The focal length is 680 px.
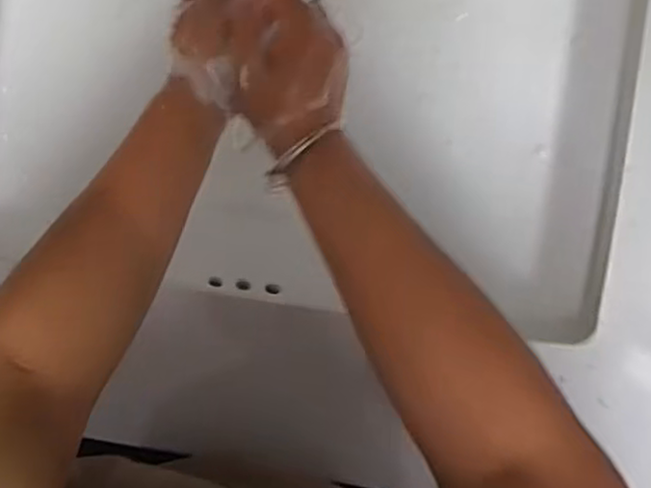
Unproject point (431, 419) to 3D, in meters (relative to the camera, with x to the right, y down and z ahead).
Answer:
(0.052, 0.089, 0.396)

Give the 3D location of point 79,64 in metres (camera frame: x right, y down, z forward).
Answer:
(-0.243, -0.177, 0.632)

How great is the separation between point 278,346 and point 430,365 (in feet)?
0.622

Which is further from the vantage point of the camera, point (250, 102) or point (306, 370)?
point (306, 370)

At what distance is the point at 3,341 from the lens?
1.117 feet

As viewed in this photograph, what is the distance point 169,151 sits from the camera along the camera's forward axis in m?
0.402

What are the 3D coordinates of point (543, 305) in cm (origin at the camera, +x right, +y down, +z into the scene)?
(16.8, 4.4, 60.8)

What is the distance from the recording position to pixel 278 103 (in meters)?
0.426

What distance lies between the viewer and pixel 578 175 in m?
0.596

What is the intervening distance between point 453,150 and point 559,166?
0.085 metres

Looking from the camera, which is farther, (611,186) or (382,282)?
(611,186)

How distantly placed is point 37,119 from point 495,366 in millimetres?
460

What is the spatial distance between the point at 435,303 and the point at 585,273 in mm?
212

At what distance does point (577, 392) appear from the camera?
563mm

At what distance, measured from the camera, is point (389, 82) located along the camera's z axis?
64.4 centimetres

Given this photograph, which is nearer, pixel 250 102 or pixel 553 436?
pixel 553 436

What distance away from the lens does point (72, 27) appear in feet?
2.010

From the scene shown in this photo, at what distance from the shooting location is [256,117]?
435mm

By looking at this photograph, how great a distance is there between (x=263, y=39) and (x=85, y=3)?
0.942 feet

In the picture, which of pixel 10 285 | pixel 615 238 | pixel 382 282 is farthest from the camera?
pixel 615 238

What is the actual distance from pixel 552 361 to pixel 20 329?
39.4 centimetres

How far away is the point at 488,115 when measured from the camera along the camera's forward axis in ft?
2.063

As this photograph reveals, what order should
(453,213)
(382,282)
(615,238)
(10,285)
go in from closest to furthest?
(10,285), (382,282), (615,238), (453,213)
